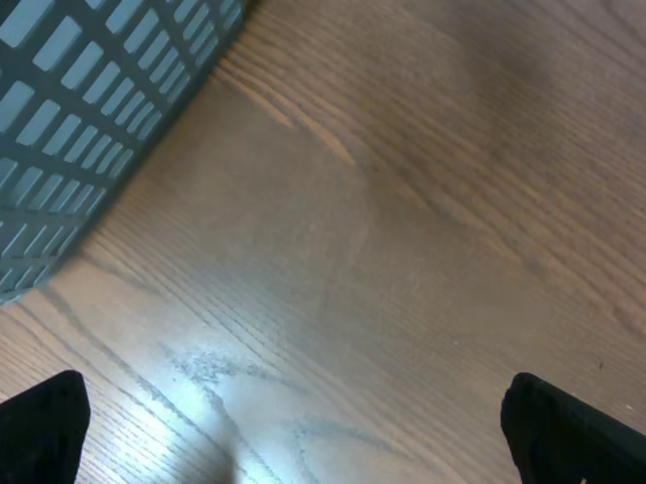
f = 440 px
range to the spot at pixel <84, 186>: 0.29 metres
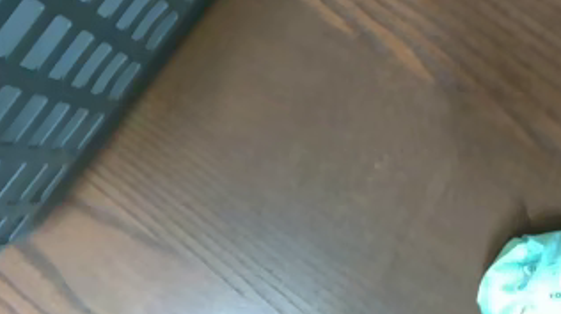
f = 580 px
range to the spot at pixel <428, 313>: 0.35 metres
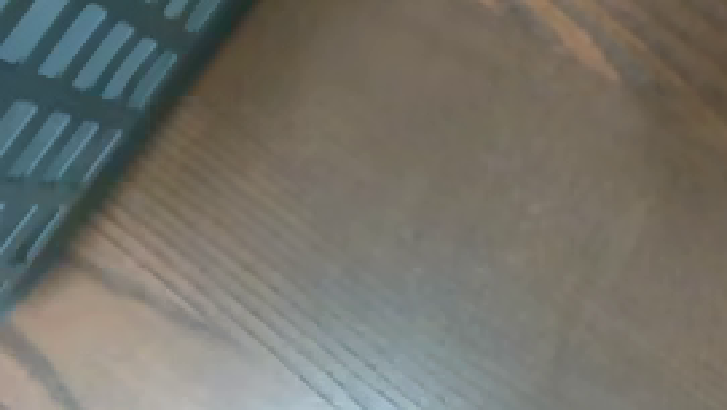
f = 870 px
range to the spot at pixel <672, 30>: 0.36 metres
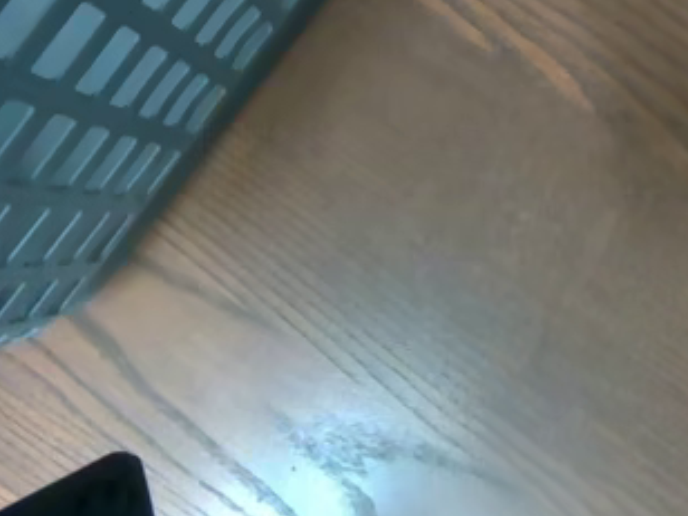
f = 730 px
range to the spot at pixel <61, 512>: 0.09 metres
